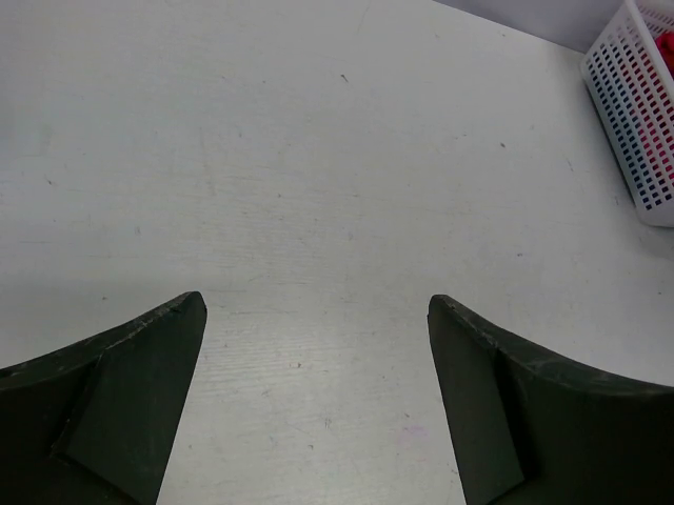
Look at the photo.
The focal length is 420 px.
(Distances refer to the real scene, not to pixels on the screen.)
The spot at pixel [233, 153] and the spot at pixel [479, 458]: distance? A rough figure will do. 30 centimetres
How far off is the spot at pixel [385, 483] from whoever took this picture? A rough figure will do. 29 centimetres
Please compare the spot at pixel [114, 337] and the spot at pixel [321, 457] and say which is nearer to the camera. the spot at pixel [114, 337]
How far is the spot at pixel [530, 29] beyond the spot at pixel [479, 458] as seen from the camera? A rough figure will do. 51 centimetres
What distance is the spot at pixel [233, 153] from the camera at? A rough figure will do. 34 centimetres
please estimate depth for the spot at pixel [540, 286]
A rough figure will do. 42 centimetres
